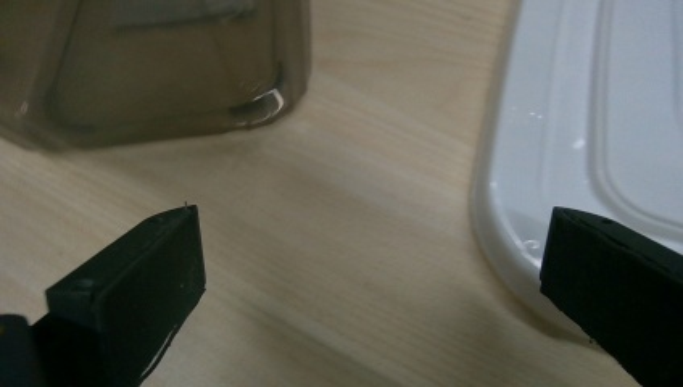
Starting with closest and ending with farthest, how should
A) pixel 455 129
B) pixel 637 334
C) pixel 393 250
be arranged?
1. pixel 637 334
2. pixel 393 250
3. pixel 455 129

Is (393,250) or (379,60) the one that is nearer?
(393,250)

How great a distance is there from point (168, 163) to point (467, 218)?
4.61 inches

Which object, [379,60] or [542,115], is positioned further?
[379,60]

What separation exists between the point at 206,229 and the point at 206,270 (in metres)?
0.015

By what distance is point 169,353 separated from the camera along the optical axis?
0.109 meters

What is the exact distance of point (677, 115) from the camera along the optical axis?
5.38 inches

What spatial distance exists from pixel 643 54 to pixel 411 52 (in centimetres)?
9.8

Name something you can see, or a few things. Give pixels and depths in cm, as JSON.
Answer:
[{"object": "lid", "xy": [595, 121], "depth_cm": 13.9}]

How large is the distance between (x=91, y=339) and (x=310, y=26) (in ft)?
0.522

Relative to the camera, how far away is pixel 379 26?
6.67 inches

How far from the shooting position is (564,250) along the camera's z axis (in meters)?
0.076

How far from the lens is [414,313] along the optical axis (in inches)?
4.40

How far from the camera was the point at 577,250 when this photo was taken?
73 millimetres

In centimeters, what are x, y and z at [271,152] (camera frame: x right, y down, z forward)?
(-2.8, -1.6, 14.0)

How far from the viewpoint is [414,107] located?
148mm

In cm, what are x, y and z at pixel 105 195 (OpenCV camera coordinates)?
(-9.0, 0.1, 13.4)

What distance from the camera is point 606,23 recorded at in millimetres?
159
